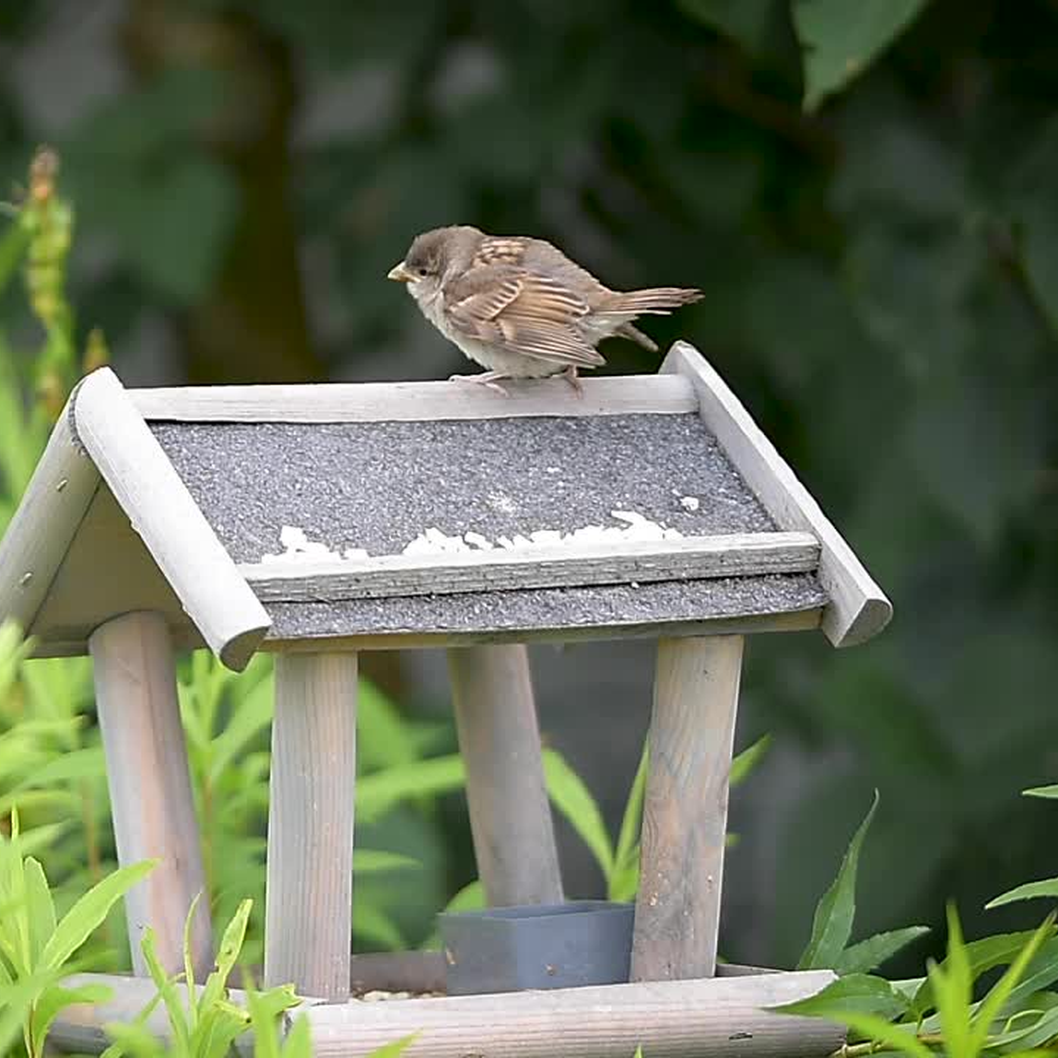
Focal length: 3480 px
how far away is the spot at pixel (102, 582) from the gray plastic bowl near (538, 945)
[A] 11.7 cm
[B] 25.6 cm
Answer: B
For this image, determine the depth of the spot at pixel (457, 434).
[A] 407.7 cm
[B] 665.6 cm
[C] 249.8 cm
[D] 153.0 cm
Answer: D
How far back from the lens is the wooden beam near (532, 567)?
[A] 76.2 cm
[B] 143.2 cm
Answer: B
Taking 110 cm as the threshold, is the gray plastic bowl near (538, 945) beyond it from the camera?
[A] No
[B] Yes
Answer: B
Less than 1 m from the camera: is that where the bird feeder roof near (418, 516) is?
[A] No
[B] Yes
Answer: A
